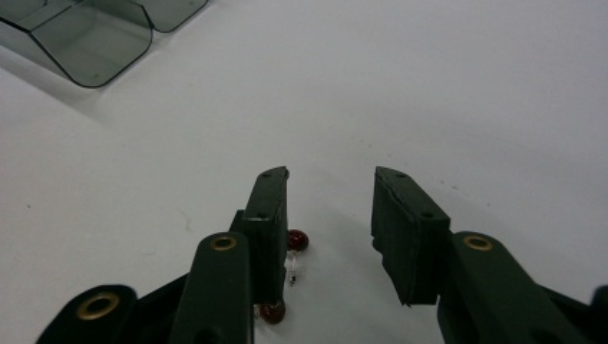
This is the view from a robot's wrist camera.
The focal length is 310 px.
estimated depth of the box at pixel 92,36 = 17.0 cm.
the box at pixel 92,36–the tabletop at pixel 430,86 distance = 18.8 cm.
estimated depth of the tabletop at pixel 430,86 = 17.0 cm.
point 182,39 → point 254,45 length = 5.1 cm.
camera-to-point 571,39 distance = 18.1 cm.
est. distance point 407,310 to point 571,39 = 18.9 cm.
